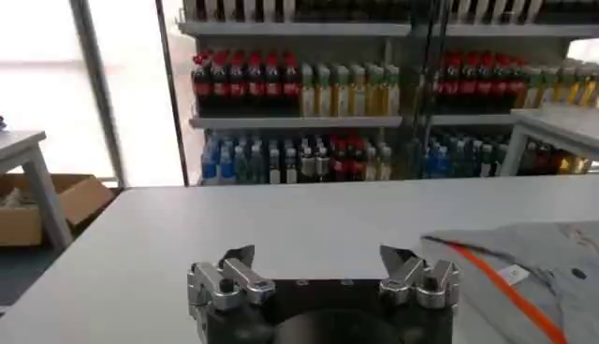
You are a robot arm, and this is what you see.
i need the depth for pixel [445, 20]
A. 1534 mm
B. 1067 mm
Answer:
B. 1067 mm
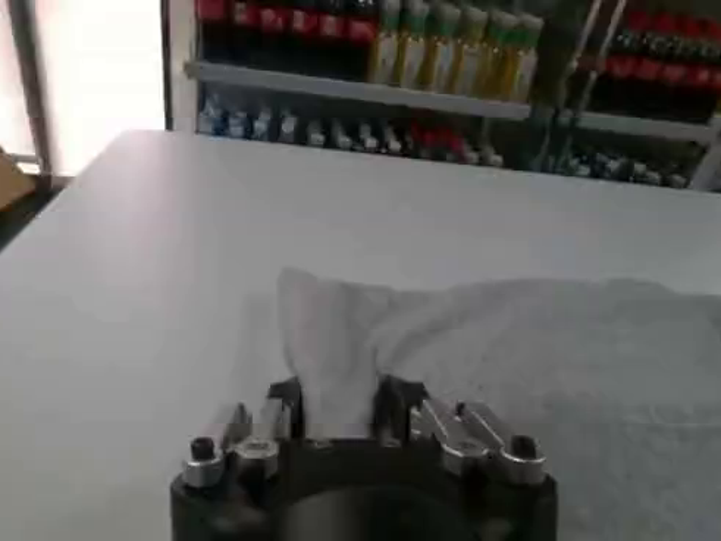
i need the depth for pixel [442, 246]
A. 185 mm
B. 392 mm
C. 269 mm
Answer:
B. 392 mm
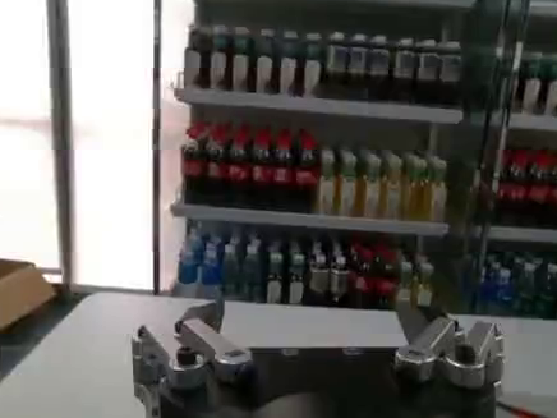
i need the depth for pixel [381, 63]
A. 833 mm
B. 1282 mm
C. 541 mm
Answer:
B. 1282 mm
